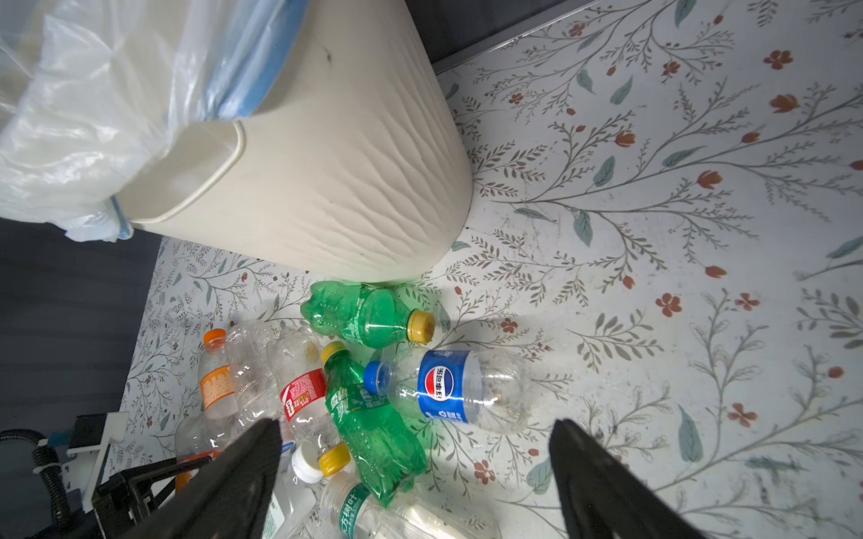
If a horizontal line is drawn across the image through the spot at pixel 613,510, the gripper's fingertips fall above it.
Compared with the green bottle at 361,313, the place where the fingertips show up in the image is lower.
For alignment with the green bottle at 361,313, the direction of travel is left.
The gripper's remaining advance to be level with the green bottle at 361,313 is 194 mm.
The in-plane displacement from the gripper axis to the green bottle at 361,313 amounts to 53 mm to the left and 95 mm down.
